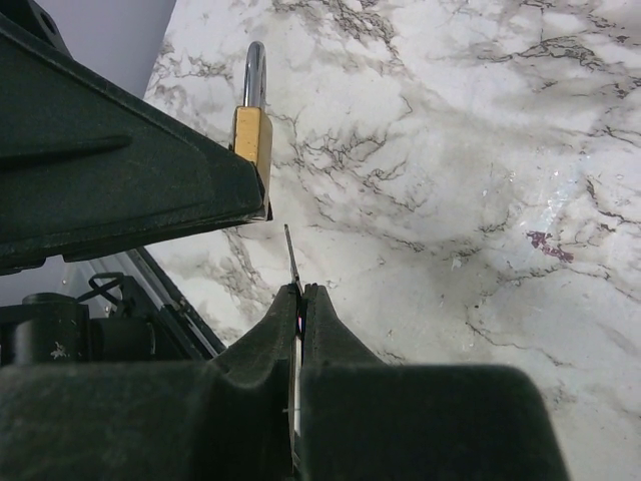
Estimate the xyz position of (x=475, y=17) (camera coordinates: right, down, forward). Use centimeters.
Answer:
(9.6, -14.4, 24.7)

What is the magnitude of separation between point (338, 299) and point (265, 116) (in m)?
0.194

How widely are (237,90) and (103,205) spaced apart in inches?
13.04

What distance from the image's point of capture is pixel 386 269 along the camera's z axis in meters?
0.268

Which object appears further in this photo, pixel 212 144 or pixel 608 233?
pixel 608 233

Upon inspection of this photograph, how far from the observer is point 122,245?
0.141 meters

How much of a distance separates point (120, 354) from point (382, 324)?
0.921ft

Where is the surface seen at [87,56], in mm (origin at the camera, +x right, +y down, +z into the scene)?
(-311, -246, 510)

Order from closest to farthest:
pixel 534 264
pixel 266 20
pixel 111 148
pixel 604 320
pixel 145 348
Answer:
1. pixel 111 148
2. pixel 604 320
3. pixel 534 264
4. pixel 266 20
5. pixel 145 348

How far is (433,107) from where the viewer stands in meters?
0.259

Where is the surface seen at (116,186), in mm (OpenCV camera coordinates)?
(-53, -14, 99)

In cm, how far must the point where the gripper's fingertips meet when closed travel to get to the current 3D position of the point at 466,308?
12.4

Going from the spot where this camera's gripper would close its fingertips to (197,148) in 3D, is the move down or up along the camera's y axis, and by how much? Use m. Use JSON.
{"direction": "up", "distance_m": 0.044}

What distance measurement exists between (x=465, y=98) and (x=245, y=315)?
0.246 m

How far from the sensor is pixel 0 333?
0.317m

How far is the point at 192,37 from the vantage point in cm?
46.2

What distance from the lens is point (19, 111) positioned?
95 mm

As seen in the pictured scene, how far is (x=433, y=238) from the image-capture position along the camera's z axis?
249mm

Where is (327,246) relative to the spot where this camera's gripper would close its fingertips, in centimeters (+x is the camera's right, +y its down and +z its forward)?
(0.8, -1.7, 15.4)

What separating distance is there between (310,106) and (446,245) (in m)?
0.167

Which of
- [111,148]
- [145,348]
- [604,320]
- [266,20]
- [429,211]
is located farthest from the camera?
[145,348]

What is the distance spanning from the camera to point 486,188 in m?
0.232

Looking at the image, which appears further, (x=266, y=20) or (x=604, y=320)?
(x=266, y=20)

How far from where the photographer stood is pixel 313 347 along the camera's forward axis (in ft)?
0.284

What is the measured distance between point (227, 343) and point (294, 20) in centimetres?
30.1

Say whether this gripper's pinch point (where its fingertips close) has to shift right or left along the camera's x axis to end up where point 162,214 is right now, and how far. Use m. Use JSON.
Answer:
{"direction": "left", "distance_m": 0.036}

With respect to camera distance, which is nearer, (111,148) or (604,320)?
(111,148)
